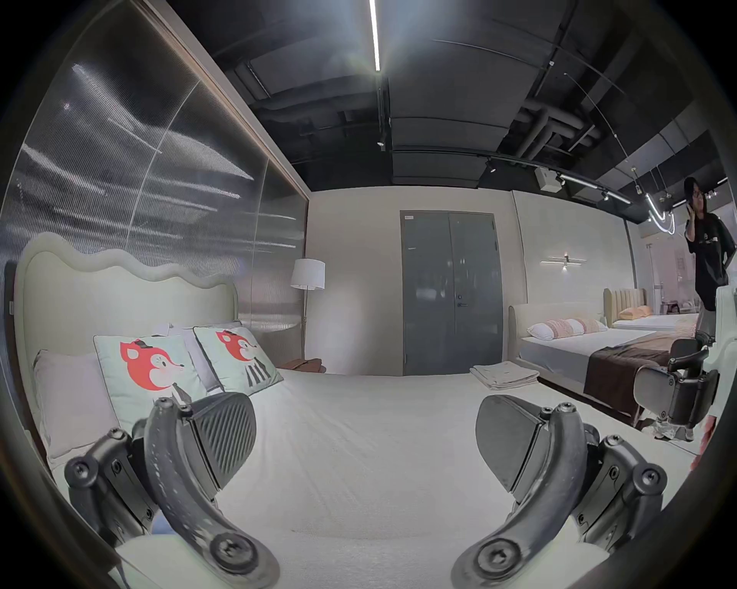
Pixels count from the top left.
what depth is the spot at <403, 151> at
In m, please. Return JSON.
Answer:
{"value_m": 2.26}
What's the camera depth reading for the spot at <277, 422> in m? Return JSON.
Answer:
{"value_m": 0.66}
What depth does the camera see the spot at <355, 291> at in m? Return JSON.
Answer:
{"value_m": 2.96}
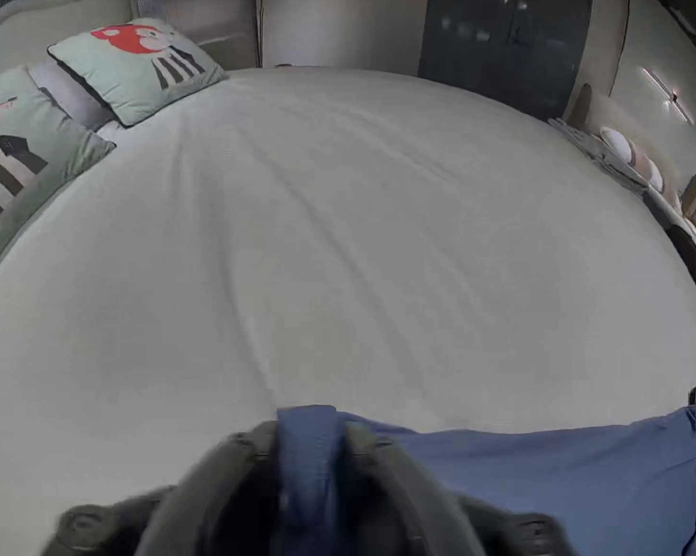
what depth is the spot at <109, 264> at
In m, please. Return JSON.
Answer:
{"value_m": 0.16}
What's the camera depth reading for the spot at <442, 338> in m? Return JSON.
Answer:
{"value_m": 0.15}
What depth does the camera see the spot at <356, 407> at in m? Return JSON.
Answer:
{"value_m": 0.12}
